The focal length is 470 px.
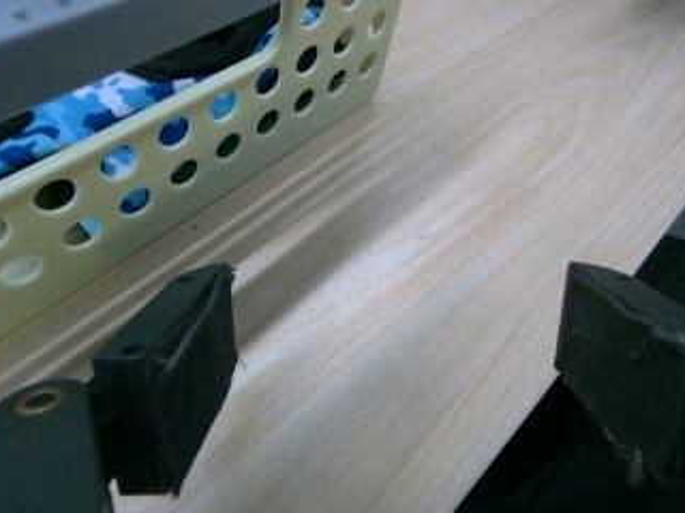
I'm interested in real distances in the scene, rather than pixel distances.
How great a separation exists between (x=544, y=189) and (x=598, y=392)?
0.107 m

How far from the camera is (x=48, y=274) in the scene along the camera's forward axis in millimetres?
116

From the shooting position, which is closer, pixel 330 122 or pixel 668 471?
pixel 668 471

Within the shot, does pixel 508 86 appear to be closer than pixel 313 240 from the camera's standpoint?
No

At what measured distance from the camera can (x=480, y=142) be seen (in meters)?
0.179

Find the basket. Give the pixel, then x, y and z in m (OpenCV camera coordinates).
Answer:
(150, 204), at (-0.051, -0.014, 0.126)

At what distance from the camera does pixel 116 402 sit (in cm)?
6.3

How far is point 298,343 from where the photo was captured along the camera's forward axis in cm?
12.9

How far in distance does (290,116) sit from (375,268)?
54 millimetres

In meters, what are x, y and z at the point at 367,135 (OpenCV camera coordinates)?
(0.009, -0.045, 0.174)

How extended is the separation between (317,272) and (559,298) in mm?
78

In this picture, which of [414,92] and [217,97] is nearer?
[217,97]

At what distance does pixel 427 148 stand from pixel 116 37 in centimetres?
12.1

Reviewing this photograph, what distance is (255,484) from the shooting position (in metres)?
0.110

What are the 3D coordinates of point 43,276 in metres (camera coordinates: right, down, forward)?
(-0.072, 0.005, 0.115)

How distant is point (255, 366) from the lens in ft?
0.407

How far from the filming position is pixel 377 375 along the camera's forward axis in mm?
126

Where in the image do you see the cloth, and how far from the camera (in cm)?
(67, 118), 12.8 cm

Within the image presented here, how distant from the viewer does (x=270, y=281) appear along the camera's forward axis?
13.8cm
